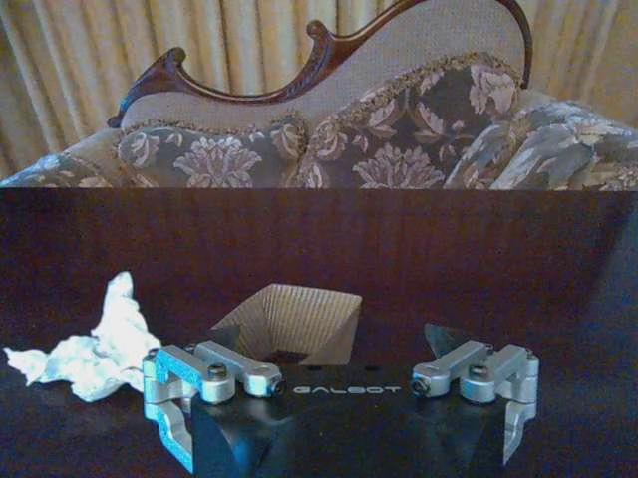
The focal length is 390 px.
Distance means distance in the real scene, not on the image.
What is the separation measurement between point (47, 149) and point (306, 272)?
100.50 inches

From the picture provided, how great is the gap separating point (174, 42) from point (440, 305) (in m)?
2.143

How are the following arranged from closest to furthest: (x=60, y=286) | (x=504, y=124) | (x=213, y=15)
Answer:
(x=60, y=286) < (x=504, y=124) < (x=213, y=15)

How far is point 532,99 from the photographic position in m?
1.349

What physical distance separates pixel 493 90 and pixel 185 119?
109.8 centimetres

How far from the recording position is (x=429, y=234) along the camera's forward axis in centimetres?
40.1

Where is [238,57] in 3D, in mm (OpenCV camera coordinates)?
(-395, -960, 2007)

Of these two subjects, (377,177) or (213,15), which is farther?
(213,15)

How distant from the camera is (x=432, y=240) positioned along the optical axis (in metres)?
0.391

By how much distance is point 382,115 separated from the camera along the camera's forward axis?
1333 millimetres

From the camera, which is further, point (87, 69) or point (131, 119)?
point (87, 69)

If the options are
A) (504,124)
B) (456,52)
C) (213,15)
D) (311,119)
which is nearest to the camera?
(504,124)

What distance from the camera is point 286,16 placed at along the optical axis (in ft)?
6.210

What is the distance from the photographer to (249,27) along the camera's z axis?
1922mm

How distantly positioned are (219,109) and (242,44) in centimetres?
62.1

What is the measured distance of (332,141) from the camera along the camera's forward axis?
1368 mm

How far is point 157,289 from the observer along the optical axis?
0.341 metres

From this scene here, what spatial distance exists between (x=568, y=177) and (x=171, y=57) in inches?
57.35

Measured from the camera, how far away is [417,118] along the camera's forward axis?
51.60 inches

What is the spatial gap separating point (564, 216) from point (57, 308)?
0.511 metres

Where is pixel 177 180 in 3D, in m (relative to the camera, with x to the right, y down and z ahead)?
(-0.499, -0.224, 1.416)

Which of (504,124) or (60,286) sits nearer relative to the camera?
(60,286)

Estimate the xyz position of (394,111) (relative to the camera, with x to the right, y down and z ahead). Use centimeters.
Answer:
(26.9, -44.6, 132.1)
